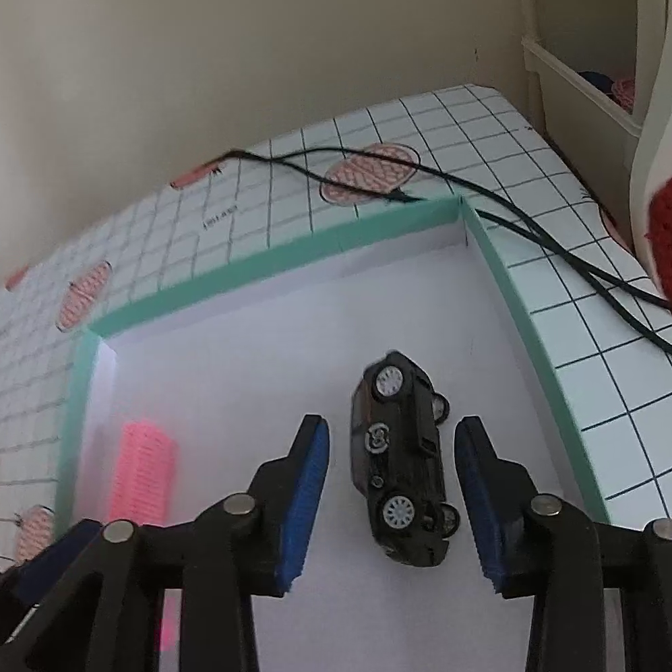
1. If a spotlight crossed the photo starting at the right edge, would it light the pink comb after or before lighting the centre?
After.
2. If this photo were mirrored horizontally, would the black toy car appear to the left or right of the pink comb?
Left.
